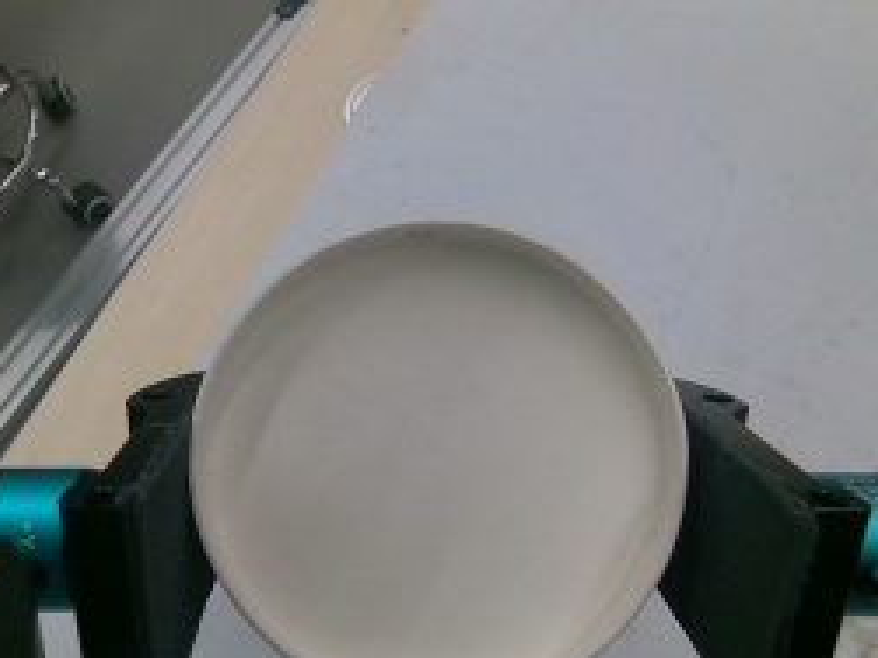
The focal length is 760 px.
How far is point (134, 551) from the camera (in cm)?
7.5
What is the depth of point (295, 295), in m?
0.093
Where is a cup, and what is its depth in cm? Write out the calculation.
Pixel: (435, 463)
Edges: (190, 463), (683, 463)
Size in the image = 683 − 190 = 493 px
Real size ≈ 5.8 cm
Depth = focal length × real size ÷ size in the image = 760 × 5.8 ÷ 493 = 8.9 cm
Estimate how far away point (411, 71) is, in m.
0.434
